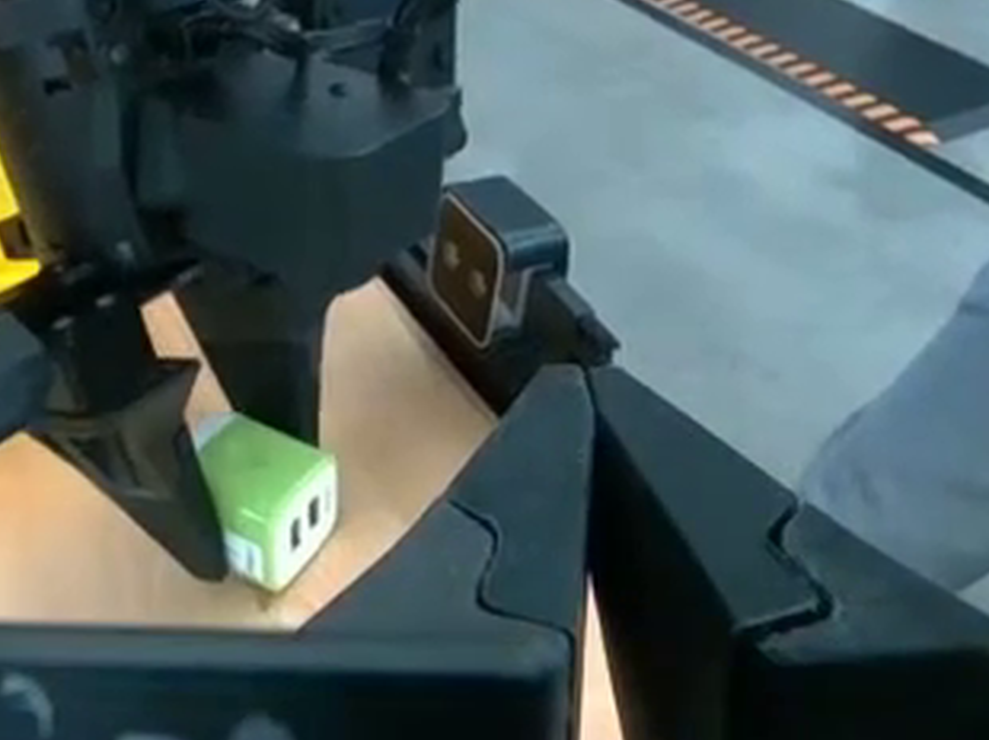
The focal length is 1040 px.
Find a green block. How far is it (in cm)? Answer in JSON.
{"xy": [272, 476], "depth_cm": 27.7}
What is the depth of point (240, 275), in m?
0.277
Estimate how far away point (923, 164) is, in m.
2.263
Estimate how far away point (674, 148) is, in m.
2.291
